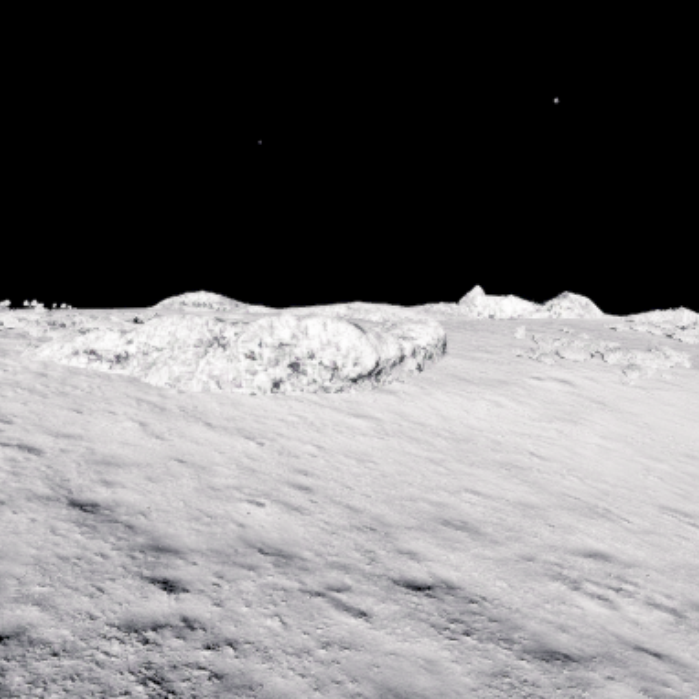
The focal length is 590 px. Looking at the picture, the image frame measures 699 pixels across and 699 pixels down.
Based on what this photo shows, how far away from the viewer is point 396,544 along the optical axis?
32.7ft

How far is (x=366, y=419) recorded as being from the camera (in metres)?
17.9

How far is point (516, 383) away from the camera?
2325 cm

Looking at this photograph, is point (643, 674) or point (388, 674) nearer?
point (388, 674)

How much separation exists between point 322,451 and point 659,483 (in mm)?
9428

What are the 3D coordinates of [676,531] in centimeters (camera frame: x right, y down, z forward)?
(753, 422, 1272)

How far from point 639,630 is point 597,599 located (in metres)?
0.87

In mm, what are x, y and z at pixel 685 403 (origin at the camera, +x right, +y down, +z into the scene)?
(13631, 2281, 23123)

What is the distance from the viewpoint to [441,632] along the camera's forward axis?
730 cm

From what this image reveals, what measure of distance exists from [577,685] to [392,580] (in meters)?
3.01

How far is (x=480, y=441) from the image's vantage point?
17121 millimetres

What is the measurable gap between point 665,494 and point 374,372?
32.4 feet

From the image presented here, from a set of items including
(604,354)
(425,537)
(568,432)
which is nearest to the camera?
(425,537)

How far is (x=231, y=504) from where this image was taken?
35.2ft

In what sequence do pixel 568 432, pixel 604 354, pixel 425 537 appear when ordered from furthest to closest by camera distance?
pixel 604 354, pixel 568 432, pixel 425 537

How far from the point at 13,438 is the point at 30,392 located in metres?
4.23

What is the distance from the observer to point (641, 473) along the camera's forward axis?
1626 cm

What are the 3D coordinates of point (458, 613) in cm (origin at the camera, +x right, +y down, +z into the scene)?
(157, 382, 790)

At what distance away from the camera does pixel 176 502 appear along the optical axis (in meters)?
10.5

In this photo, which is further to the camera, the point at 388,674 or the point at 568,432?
the point at 568,432

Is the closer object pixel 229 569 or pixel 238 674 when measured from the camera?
pixel 238 674

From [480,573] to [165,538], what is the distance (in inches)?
203

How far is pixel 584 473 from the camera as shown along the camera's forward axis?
15725mm
